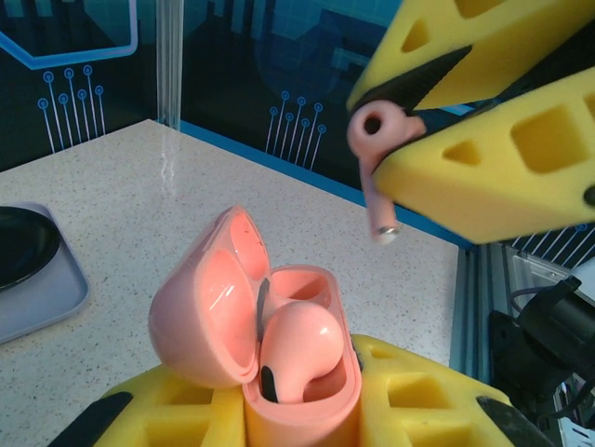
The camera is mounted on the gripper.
**Question:** camera to the open pink case seen at (209, 318) distance pls
Use cm. Return JSON.
**Answer:** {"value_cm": 5.5}

**Question:** Find the distance between the held pink earbud seen at (395, 130) and the camera. Use cm. Return JSON.
**Answer:** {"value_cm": 7.4}

**Question:** Is the distance from the camera to the surface at (28, 313) greater than the distance to the surface at (165, 244)? Return JSON.
**Answer:** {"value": false}

**Question:** How far does the camera sit from the surface at (22, 90) (cm)? Return JSON.
**Answer:** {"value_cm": 54.6}

**Question:** How far back from the lens is the surface at (534, 191) (cm)? Return JSON.
**Answer:** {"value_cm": 6.4}

**Question:** Could you estimate how far the surface at (346, 271) is from the camera (cm)? Return JSON.
**Answer:** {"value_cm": 54.0}

